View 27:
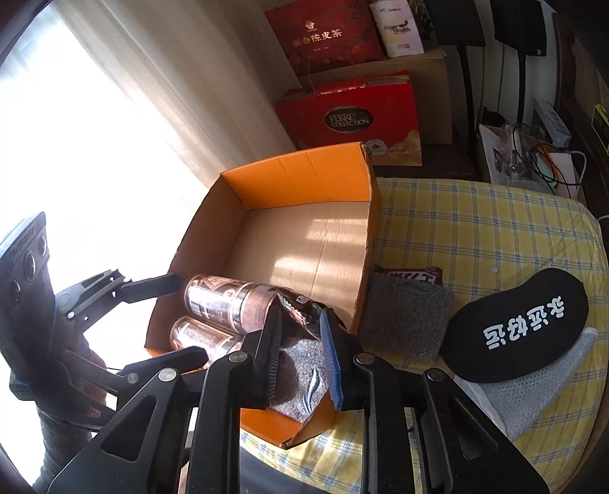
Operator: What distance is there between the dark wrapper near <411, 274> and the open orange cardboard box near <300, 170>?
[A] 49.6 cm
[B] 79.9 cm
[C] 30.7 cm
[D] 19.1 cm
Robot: D
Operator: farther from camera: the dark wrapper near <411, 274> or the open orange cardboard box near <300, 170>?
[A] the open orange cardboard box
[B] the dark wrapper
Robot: A
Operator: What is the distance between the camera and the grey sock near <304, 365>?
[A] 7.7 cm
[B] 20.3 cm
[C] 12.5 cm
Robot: B
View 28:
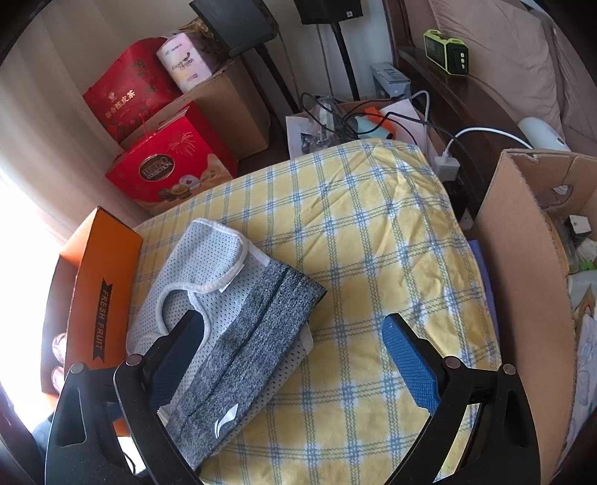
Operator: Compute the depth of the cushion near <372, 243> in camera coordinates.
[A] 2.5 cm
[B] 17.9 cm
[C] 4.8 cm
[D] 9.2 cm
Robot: B
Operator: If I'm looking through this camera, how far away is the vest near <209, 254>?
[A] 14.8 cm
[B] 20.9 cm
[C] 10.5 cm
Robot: B
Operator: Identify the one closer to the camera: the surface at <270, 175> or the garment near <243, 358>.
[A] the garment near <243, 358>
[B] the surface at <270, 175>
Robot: A
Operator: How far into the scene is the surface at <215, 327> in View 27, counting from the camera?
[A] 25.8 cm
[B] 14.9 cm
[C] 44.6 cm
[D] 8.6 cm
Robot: A
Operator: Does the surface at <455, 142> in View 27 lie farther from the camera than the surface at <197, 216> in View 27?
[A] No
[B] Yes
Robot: B
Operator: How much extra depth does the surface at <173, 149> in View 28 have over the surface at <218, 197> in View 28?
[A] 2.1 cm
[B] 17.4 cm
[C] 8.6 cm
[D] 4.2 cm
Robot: B
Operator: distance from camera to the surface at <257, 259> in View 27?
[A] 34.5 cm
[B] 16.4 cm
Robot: A
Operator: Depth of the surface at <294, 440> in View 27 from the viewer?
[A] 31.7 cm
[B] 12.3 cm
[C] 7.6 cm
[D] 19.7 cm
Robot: B
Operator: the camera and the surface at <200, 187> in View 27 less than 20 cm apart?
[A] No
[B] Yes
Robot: A
